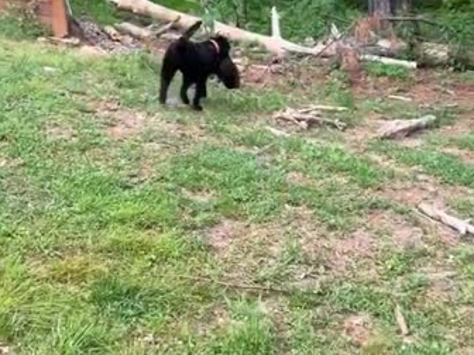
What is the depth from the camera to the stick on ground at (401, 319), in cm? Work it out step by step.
Edges: (395, 304), (406, 335)
Actual size parallel to the image plane ≈ 13.1 cm
Size in pixels = √((406 - 395)² + (335 - 304)²) = 33 px
Focal length ≈ 850 px
Distance from the camera = focal length · actual size / size in pixels = 850 · 13.1 / 33 = 337.4 cm
